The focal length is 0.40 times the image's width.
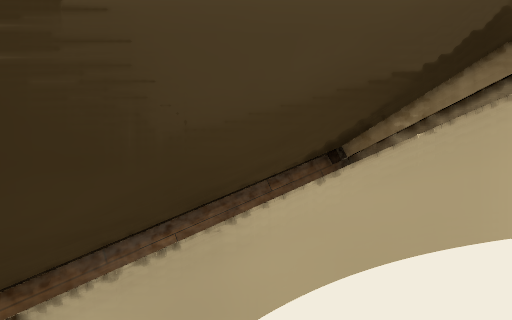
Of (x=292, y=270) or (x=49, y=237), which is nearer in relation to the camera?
(x=292, y=270)

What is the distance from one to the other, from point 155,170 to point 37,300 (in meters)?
1.345

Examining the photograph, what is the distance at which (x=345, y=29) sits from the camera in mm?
215

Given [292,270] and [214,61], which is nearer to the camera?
[292,270]

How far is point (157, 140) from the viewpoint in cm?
26.8

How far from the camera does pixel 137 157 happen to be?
29.0 cm

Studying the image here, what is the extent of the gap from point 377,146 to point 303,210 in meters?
1.345

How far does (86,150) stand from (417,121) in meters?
1.076

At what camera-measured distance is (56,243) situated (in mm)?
570

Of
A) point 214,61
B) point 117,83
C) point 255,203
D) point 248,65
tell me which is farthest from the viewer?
point 255,203

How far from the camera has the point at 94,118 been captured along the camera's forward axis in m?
0.184

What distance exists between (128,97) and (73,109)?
39 mm

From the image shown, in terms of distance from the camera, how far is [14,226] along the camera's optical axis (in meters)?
0.336

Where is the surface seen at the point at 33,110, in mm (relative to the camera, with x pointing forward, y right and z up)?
(150, -156, 35)

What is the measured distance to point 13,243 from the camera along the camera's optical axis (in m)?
0.415

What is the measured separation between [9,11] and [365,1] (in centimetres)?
23.8

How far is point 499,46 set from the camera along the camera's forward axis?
1.921 feet

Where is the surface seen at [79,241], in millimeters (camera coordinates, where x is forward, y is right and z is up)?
(680, -560, -258)

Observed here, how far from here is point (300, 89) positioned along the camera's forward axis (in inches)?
11.99

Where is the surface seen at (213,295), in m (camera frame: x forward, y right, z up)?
(0.026, -0.005, -0.016)

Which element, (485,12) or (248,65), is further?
(485,12)

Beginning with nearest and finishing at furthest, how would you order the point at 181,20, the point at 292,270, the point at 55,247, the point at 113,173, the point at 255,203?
1. the point at 292,270
2. the point at 181,20
3. the point at 113,173
4. the point at 55,247
5. the point at 255,203

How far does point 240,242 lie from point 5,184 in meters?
0.298
